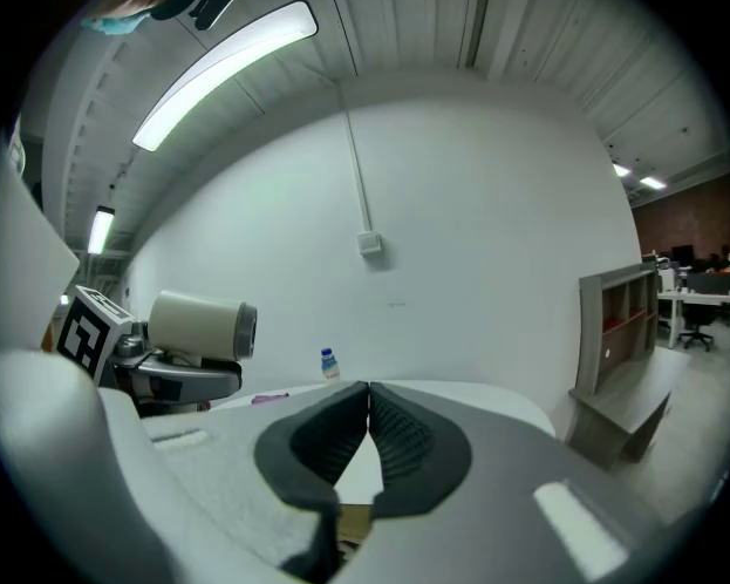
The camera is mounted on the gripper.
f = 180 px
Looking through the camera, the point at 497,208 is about 0.650 m away.
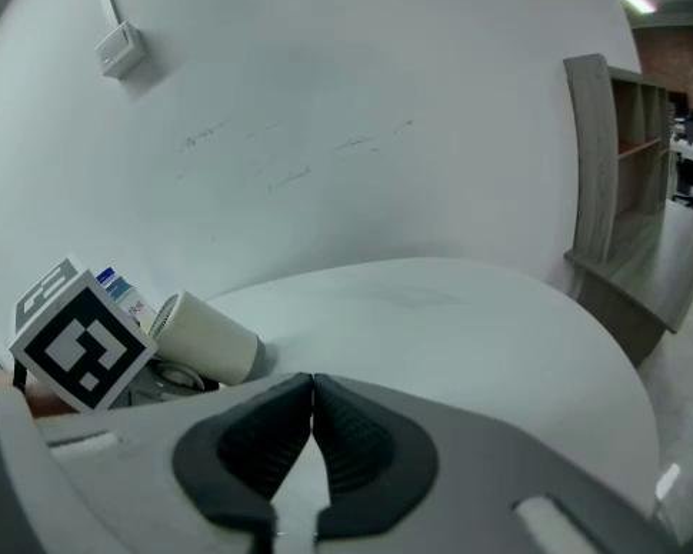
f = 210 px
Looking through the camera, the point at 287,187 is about 0.383 m away.
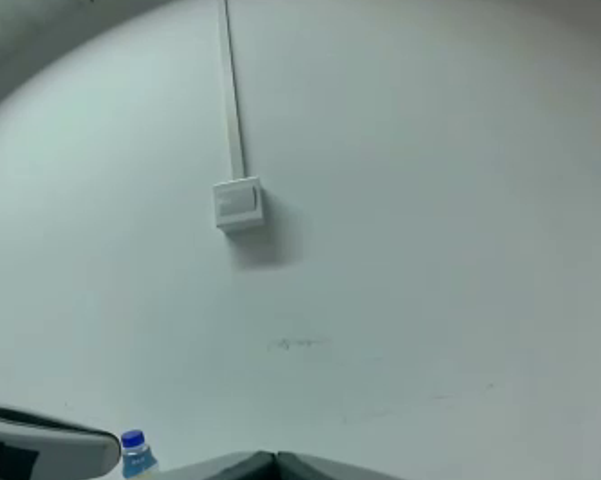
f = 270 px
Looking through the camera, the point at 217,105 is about 0.627 m away.
